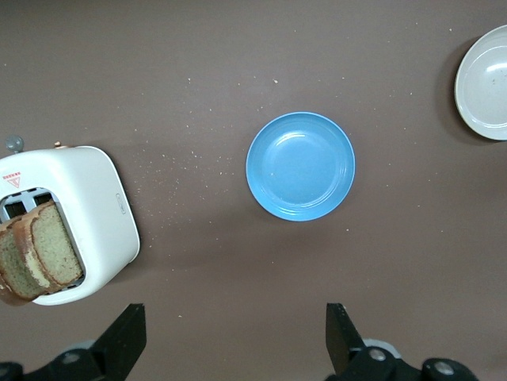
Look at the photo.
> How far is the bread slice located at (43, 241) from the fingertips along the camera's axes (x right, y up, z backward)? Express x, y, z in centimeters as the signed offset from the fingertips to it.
[-25.2, 0.4, -21.1]
